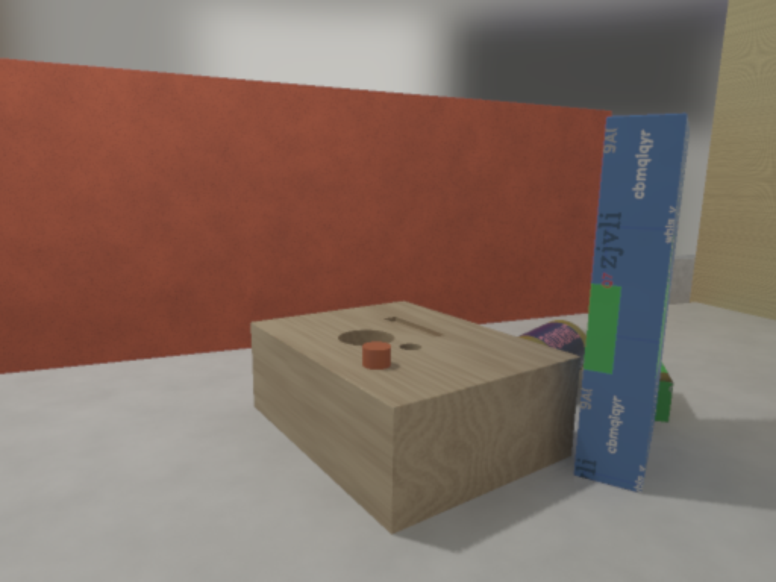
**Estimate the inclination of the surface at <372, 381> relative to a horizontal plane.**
0°.

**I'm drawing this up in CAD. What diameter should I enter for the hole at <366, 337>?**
4.5cm.

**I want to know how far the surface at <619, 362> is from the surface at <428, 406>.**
13.1cm.

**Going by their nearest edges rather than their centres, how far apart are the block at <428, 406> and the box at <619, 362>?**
0.7cm.

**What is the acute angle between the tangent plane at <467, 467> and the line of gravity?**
0°.

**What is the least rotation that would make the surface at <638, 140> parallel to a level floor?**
90°.

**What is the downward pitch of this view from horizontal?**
11°.

